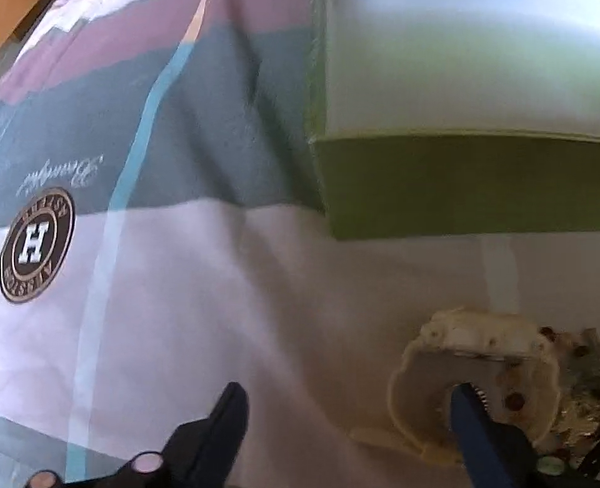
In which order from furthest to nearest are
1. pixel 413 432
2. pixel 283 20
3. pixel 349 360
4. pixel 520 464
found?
pixel 283 20 → pixel 349 360 → pixel 413 432 → pixel 520 464

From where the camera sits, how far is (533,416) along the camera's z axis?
12.1cm

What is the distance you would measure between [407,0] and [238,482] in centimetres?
32.3

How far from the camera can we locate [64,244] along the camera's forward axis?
0.212 m

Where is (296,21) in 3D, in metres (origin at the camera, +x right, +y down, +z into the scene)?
(-0.007, -0.169, 0.257)

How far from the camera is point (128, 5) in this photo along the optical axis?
1.130 ft

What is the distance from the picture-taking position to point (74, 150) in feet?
0.812

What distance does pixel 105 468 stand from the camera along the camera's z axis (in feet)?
0.496

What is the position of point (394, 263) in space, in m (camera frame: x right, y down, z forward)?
(0.041, 0.008, 0.166)

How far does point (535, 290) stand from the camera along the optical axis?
14.8 centimetres

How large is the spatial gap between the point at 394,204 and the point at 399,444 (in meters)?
0.095

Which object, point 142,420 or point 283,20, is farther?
point 283,20

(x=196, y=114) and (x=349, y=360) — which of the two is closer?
(x=349, y=360)

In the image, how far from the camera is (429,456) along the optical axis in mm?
120

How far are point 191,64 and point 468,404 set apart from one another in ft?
0.894

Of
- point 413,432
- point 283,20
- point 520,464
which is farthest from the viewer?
point 283,20

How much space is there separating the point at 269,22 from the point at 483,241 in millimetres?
226

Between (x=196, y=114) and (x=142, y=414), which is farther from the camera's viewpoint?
(x=196, y=114)

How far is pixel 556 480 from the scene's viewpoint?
5.6cm

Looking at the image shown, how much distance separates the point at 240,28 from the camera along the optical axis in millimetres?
263

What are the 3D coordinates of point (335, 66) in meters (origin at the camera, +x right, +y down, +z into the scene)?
(0.019, -0.112, 0.224)

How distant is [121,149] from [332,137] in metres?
0.181

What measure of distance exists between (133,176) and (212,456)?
0.185 meters
